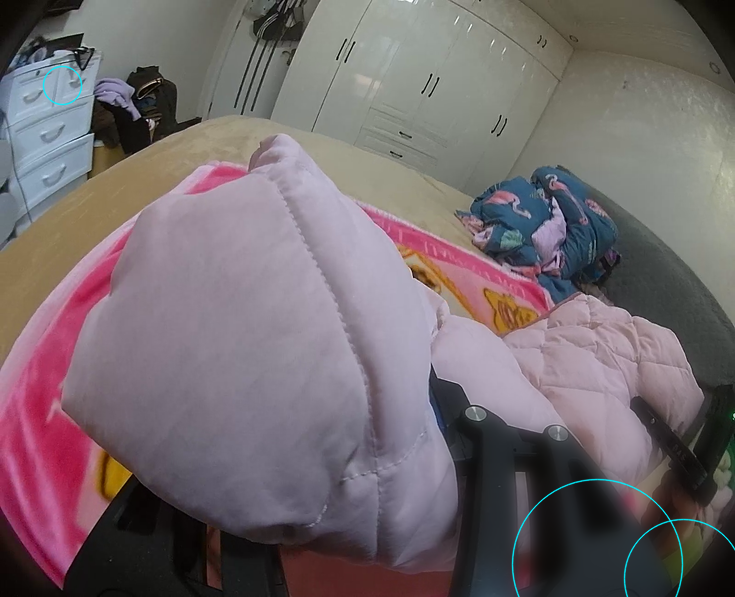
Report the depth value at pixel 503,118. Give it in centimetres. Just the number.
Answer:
216
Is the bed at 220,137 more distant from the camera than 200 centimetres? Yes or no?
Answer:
no
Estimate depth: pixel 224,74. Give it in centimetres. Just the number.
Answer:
206
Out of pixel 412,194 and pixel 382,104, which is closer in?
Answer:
pixel 412,194
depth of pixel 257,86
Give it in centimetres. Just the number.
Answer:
224
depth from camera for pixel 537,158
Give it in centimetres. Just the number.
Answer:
220
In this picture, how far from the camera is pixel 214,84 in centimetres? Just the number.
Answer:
211
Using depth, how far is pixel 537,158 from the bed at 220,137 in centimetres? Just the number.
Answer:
272
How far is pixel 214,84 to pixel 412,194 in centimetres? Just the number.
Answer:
278
